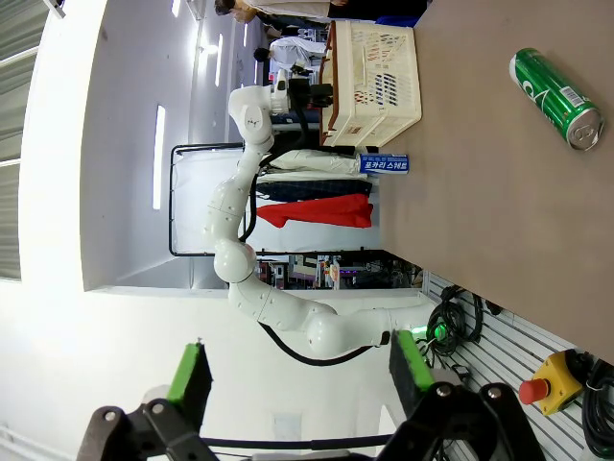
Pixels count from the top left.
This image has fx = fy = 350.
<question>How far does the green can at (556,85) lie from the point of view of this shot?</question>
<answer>25 centimeters</answer>
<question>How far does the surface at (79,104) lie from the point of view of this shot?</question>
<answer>188 centimeters</answer>
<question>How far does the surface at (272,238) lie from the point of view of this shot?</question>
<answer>268 centimeters</answer>
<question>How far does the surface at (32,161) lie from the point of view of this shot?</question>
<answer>187 centimeters</answer>
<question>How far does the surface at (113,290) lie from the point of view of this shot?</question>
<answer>212 centimeters</answer>
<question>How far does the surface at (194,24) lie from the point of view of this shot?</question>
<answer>384 centimeters</answer>
